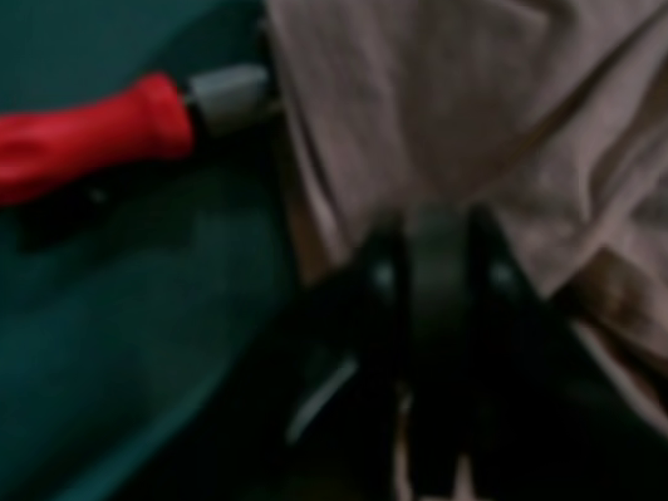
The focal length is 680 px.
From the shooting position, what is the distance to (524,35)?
148 mm

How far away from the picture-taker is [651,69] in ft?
0.52

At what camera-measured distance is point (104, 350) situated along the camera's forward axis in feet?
0.50

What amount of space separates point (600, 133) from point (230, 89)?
0.08m

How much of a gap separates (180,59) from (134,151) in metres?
0.02

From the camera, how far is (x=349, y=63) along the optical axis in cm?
14.9

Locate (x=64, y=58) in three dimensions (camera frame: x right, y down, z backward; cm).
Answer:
(-5.2, -3.7, -14.6)

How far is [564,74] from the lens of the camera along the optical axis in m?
0.15

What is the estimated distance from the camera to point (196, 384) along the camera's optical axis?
15.9 centimetres

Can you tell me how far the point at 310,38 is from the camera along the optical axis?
14.9cm

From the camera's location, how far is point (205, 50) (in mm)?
153

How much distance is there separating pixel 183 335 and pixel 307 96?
0.06 metres

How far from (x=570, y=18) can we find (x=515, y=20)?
1.4 cm

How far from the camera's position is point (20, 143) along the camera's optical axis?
0.14m

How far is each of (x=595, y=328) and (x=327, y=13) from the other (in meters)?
0.10

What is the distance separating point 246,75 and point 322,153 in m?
0.02

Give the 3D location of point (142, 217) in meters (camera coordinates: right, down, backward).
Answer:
(-0.039, -0.006, -0.153)

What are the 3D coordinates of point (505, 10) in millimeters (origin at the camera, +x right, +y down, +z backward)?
(37, -51, -147)
